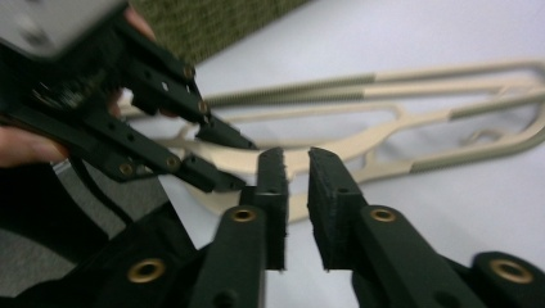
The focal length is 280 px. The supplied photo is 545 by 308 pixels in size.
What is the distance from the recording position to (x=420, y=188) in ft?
0.597

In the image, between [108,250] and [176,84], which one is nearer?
[176,84]

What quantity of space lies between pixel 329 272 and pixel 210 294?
0.439 ft

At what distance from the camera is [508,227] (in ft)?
0.523

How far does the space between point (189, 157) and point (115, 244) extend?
0.879 feet

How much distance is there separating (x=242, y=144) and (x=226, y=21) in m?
0.181

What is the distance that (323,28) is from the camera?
0.997 feet

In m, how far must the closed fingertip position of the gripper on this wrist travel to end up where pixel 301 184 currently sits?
0.089

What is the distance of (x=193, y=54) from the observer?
11.64 inches

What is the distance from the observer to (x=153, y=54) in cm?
15.4

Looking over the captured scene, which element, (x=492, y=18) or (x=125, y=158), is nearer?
(x=125, y=158)

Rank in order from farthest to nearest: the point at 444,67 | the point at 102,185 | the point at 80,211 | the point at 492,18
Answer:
the point at 102,185, the point at 80,211, the point at 492,18, the point at 444,67

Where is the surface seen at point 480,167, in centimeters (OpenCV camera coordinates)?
(13.7, 0.9, 18.3)

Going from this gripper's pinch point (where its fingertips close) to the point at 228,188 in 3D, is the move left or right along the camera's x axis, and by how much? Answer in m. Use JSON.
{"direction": "left", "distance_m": 0.034}

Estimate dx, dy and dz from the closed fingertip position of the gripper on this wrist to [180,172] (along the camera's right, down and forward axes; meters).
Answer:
(-0.059, 0.004, 0.042)

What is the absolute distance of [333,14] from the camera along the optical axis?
31.6 cm

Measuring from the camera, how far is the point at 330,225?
0.072 meters

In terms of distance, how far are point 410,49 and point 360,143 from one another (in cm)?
15.5

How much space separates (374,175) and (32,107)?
0.619ft

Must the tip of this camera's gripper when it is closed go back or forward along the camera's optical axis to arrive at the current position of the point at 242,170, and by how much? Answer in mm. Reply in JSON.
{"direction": "forward", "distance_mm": 44}

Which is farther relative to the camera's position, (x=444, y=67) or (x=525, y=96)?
(x=444, y=67)

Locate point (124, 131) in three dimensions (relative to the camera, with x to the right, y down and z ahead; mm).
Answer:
(-72, -11, 136)

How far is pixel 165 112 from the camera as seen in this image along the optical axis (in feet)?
0.564

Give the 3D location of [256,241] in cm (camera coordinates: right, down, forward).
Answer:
(-0.3, 1.8, 5.8)

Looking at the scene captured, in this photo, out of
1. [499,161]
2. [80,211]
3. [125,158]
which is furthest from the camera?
[80,211]

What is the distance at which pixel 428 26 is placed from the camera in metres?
0.275
